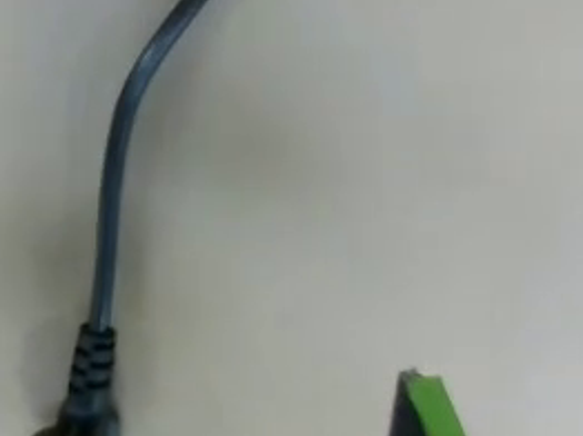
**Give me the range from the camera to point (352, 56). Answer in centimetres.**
25.3

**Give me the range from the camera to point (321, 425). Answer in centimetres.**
29.2

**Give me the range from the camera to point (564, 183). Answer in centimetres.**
27.5

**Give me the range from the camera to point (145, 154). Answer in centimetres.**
25.5

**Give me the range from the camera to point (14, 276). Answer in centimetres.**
26.2

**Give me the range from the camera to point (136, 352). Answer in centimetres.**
27.5

